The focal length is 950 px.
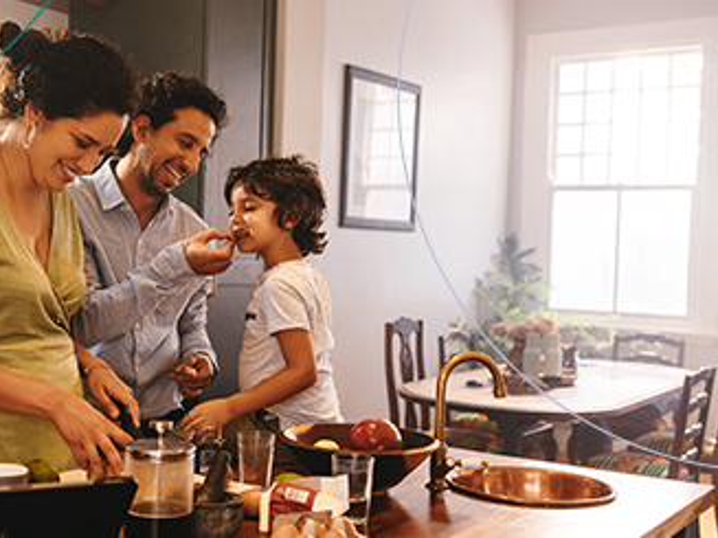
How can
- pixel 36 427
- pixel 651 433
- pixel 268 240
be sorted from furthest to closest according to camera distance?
pixel 268 240
pixel 651 433
pixel 36 427

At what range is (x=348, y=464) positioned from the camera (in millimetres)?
1105

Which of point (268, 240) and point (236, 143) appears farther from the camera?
point (236, 143)

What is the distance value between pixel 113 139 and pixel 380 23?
1156mm

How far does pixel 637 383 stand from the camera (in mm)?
1446

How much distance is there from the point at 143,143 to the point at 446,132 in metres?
0.53

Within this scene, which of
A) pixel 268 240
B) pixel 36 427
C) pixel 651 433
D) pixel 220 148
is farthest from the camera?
pixel 220 148

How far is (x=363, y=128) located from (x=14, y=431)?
1923mm

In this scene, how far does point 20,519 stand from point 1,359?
400 millimetres

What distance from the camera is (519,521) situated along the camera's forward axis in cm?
123

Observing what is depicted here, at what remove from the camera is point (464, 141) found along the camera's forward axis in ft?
4.91

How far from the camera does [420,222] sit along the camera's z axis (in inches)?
67.5

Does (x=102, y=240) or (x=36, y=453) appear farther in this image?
(x=102, y=240)

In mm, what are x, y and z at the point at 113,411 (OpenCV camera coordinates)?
(-339, 196, 1295)

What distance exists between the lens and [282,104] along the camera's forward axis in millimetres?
2623

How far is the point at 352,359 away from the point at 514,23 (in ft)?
5.01

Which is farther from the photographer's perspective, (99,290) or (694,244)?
(99,290)

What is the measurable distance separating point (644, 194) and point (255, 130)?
149 centimetres

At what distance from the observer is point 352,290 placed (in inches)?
111

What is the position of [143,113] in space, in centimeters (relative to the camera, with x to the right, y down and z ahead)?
(-37, -27, 162)

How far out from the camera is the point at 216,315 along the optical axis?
98.5 inches

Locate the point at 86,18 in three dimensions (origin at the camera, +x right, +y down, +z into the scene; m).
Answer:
(-0.73, -0.67, 2.51)

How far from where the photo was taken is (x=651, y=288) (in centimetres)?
126
